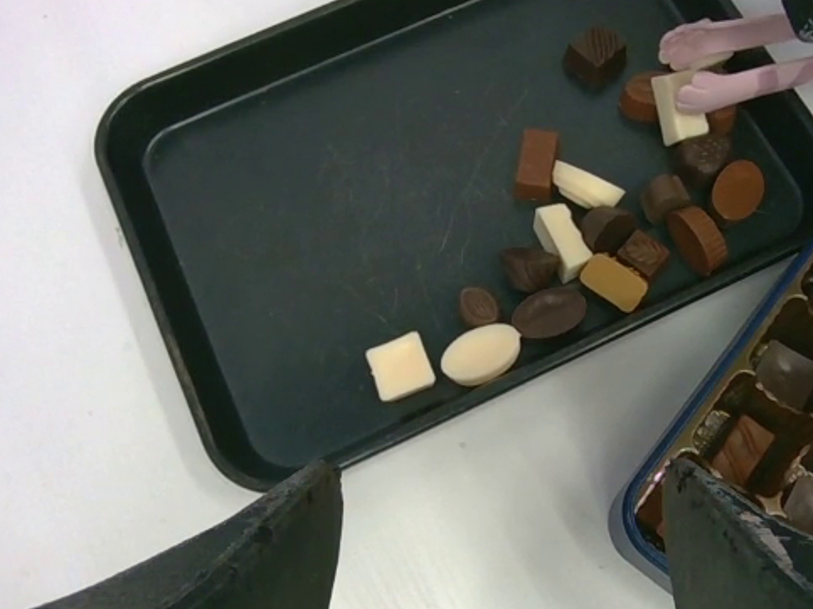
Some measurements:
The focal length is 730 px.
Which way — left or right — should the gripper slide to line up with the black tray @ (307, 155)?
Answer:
left
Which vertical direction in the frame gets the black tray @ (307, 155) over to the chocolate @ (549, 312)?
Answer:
down
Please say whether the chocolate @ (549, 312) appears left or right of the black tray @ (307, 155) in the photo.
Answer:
right
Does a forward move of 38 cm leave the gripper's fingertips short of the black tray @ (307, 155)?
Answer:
no
